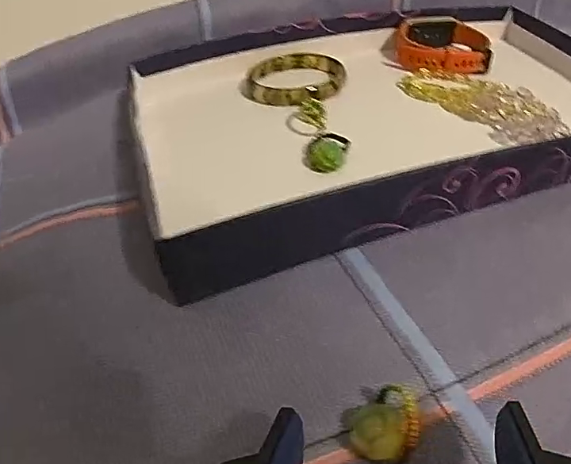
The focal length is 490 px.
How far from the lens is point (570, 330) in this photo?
0.483 feet

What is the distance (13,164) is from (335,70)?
0.696ft

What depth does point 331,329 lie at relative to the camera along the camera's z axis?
6.34 inches

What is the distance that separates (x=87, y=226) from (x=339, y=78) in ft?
0.54

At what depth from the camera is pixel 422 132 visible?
24.6 cm

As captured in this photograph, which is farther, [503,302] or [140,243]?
[140,243]

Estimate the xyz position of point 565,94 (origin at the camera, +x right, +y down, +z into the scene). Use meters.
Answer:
(0.184, -0.101, 0.283)

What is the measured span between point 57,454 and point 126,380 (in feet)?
0.12

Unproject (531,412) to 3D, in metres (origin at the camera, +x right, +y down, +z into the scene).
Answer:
(0.074, 0.055, 0.127)

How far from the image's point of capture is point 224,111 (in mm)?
281

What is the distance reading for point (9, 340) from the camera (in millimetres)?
171

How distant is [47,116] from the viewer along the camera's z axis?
339 mm

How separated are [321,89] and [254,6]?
0.14 meters

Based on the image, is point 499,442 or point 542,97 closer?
point 499,442

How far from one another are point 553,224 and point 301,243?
4.34 inches

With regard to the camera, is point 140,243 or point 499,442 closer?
point 499,442

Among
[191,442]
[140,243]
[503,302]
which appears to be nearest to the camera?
[191,442]

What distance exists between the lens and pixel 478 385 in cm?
13.7

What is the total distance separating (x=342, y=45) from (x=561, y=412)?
278mm

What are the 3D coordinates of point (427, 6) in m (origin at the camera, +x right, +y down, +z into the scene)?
(0.118, -0.209, 0.397)

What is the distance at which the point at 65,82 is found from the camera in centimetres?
33.4

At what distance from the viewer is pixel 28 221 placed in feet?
0.74

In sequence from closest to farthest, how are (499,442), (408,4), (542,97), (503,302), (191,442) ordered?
(499,442) → (191,442) → (503,302) → (542,97) → (408,4)
